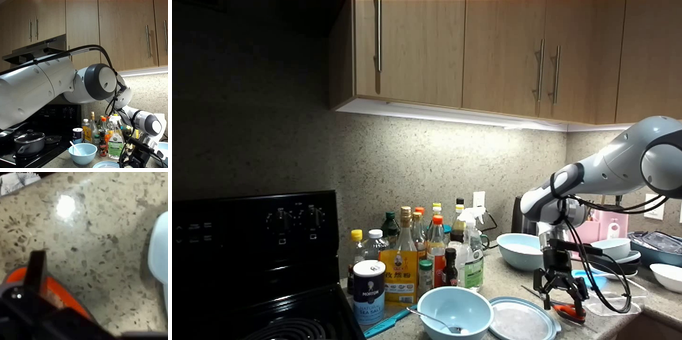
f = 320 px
camera to the scissors at (64, 297) distance pls
Tell me briefly.
Answer: Somewhere near 178 mm.
how far the scissors at (64, 297) from point (112, 217)
Answer in a sentence.
Answer: It comes to 60 mm.
How far is the desk at (108, 218) from me, looking through this camera? Tell me briefly.
Answer: 201 mm, roughly.
Check whether the distance from the camera to point (11, 205) exceeds 250 mm.
Answer: No.
